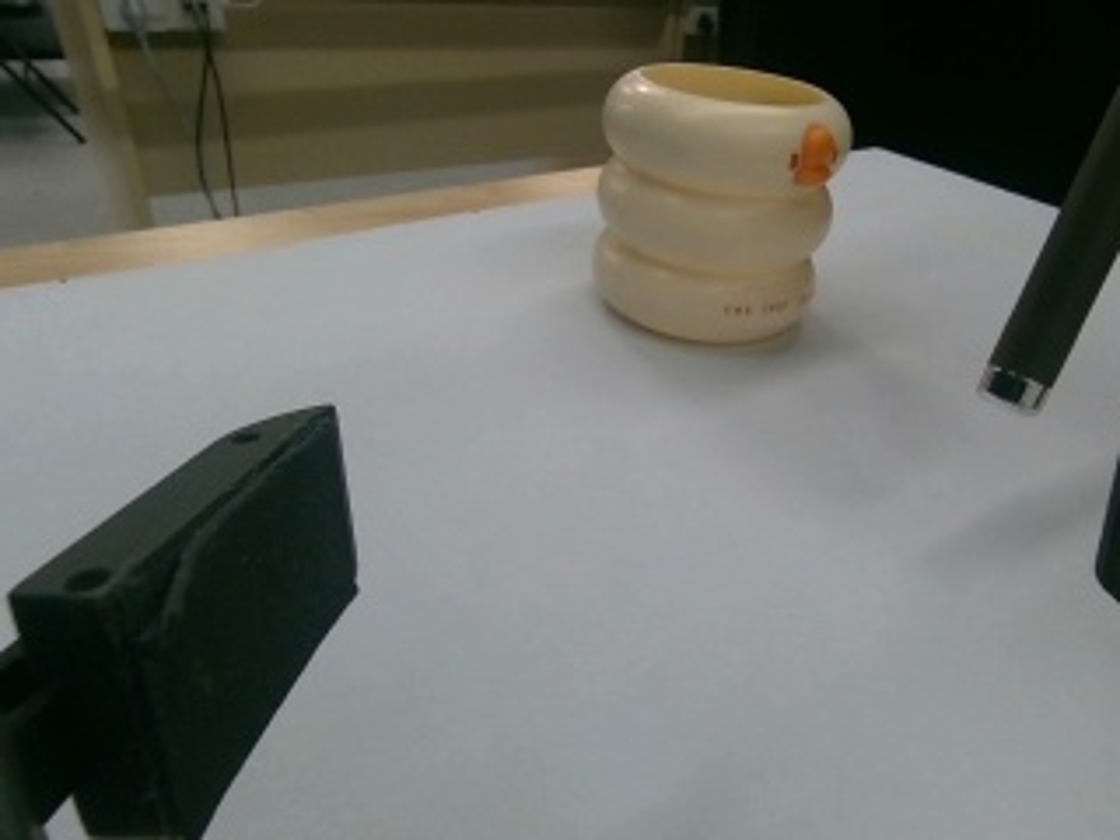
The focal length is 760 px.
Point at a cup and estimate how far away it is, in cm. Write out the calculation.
Pixel: (715, 211)
Opposite edges: (599, 181), (826, 226)
Span in pixels = sqrt((826 - 599)^2 + (226 - 181)^2) = 231 px
Real span: about 9.6 cm
Depth = focal length * real span / span in pixels = 760 * 9.6 / 231 = 31.6 cm
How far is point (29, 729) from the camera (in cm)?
5.3
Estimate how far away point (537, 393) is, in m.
0.286
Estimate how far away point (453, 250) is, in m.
0.390
